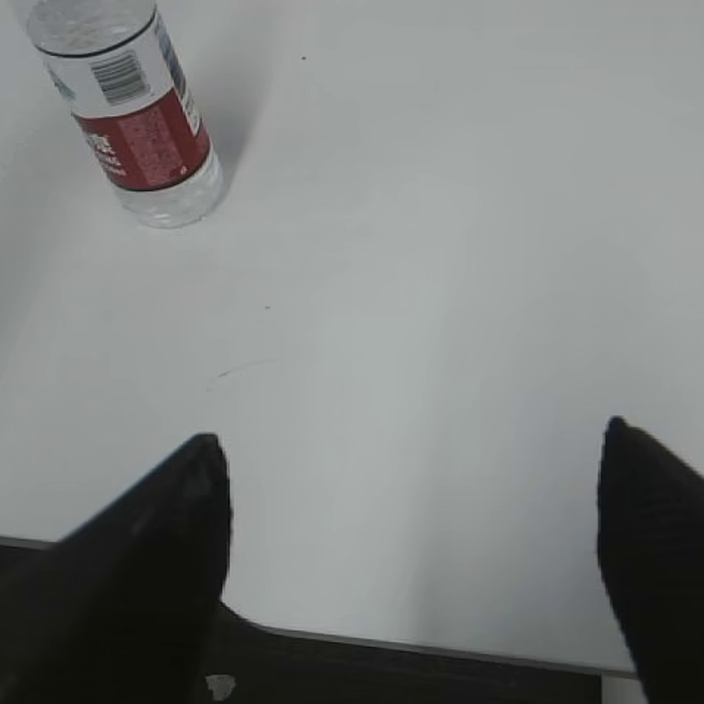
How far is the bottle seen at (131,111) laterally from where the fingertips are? 5.3 in to the left
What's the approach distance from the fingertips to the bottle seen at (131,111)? 11.0 in
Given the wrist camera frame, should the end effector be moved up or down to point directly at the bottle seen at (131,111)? up
